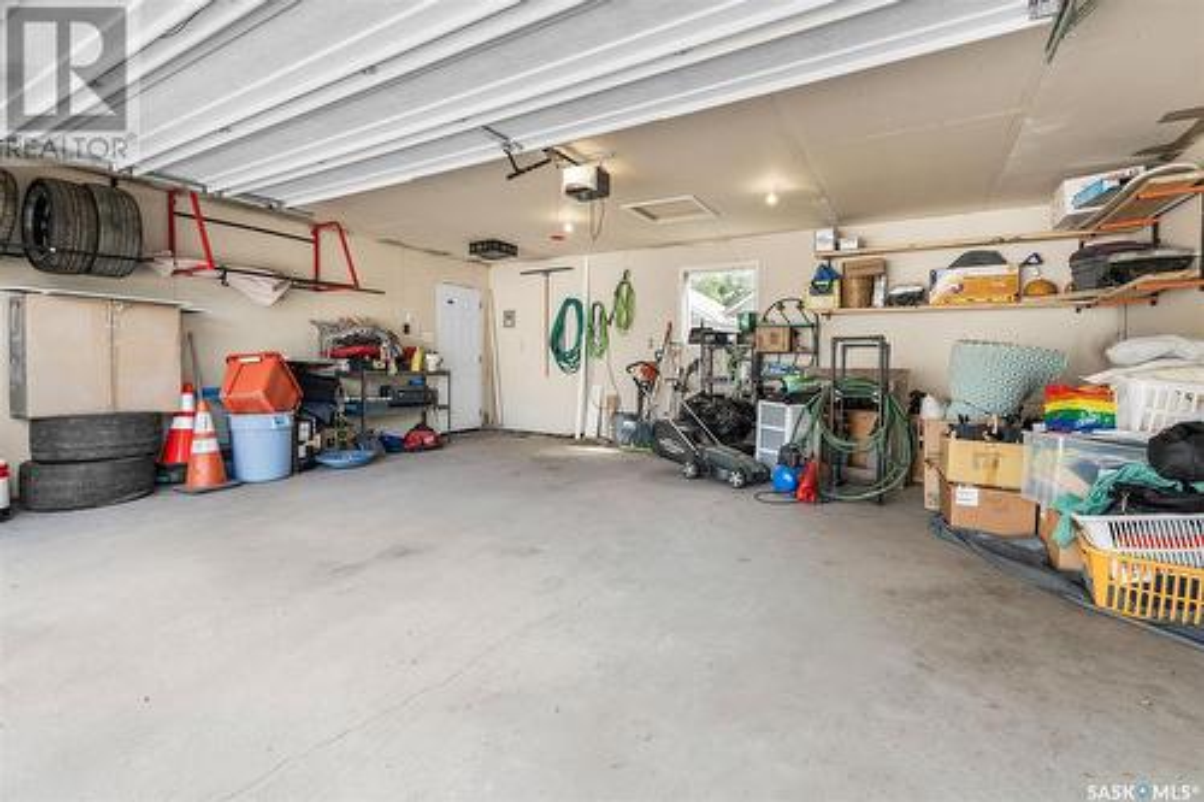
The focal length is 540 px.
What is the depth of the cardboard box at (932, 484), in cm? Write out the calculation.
Endpoints: (931, 462), (931, 511)
Physical span ~ 36.3 cm
Span in the image = 511 - 462 = 49 px
Distance = focal length * physical span / span in the image = 540 * 36.3 / 49 = 400.0 cm
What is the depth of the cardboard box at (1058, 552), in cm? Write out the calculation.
Endpoints: (1044, 508), (1072, 572)
Physical span ~ 36.5 cm
Span in the image = sqrt((1072 - 1044)**2 + (572 - 508)**2) = 70 px
Distance = focal length * physical span / span in the image = 540 * 36.5 / 70 = 281.6 cm
